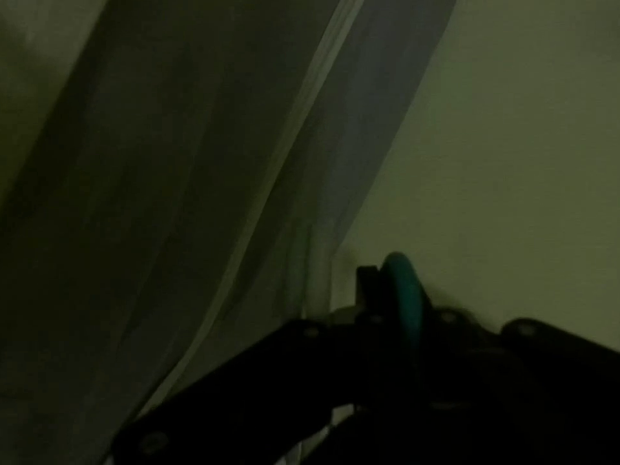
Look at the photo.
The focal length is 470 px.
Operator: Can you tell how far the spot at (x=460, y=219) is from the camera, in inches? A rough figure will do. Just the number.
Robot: 22
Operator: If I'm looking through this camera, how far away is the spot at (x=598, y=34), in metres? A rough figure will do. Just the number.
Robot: 0.63
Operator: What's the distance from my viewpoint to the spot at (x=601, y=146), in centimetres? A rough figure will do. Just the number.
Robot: 59
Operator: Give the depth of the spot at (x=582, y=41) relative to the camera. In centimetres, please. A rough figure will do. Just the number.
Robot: 63
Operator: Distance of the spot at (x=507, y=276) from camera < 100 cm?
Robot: yes
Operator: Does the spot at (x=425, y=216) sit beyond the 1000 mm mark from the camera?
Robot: no
